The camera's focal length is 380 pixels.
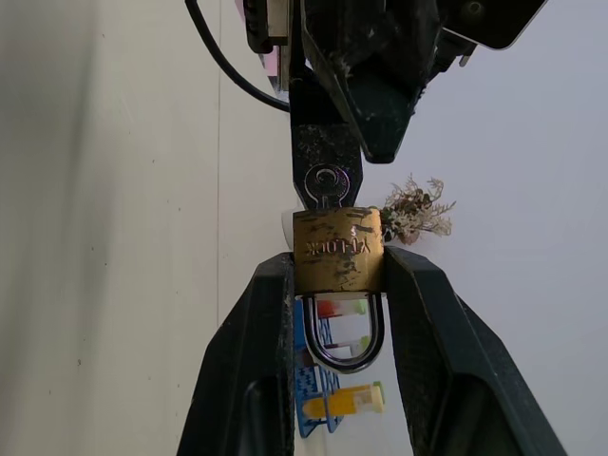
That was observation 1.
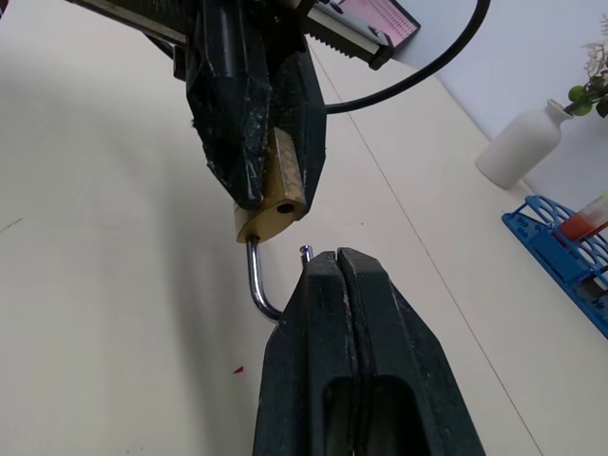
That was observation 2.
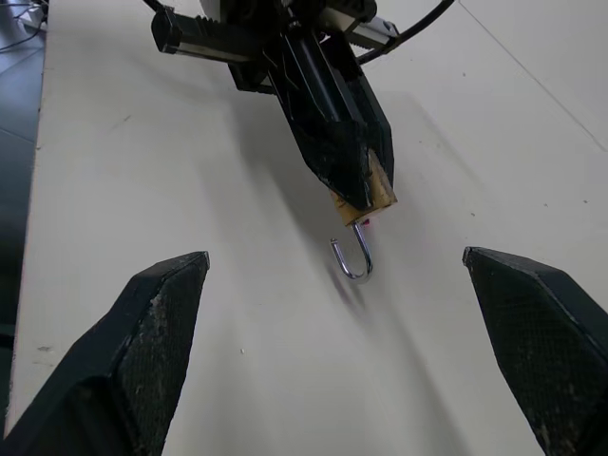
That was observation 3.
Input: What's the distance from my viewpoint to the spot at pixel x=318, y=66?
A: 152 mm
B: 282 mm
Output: A
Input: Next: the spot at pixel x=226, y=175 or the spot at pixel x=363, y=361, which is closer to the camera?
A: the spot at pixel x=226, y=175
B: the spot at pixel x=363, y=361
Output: B
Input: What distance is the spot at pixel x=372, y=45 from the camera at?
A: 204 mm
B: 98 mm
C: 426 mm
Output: A
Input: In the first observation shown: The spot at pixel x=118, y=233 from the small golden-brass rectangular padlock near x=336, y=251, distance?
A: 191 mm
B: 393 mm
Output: A
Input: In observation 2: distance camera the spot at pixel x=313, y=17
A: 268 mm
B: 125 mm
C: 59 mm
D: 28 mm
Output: B
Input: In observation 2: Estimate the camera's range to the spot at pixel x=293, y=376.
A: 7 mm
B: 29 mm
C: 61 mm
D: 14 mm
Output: C
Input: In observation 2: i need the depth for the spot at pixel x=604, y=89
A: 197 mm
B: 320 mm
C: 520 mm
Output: C
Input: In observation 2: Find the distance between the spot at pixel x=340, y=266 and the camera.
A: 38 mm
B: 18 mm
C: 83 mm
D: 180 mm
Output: C
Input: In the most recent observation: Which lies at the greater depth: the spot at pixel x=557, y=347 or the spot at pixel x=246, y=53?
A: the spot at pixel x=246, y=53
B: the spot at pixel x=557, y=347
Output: A
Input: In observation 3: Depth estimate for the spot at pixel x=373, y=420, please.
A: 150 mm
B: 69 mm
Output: A
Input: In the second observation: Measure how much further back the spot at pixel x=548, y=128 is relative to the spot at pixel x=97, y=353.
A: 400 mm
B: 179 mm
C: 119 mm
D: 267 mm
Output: A
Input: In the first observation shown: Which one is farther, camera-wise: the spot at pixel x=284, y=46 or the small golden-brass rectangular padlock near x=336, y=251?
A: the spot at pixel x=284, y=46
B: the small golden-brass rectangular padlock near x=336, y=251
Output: A
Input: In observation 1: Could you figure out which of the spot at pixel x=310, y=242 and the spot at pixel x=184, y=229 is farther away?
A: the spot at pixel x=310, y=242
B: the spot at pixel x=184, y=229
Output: B
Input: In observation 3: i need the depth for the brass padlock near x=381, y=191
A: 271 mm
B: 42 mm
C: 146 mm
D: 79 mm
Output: C
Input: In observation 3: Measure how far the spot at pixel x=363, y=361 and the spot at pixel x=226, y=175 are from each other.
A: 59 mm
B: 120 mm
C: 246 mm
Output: B
